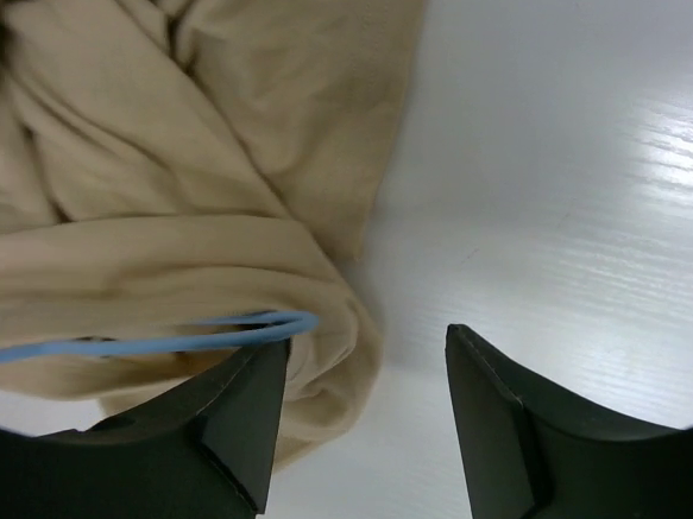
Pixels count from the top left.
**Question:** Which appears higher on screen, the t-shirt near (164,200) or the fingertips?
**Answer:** the t-shirt near (164,200)

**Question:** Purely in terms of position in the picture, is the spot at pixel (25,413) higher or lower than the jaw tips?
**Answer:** lower

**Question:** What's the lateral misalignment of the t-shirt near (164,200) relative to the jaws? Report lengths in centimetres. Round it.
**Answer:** 9 cm to the left

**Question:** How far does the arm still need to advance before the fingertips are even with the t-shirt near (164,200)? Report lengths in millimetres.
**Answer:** about 73 mm

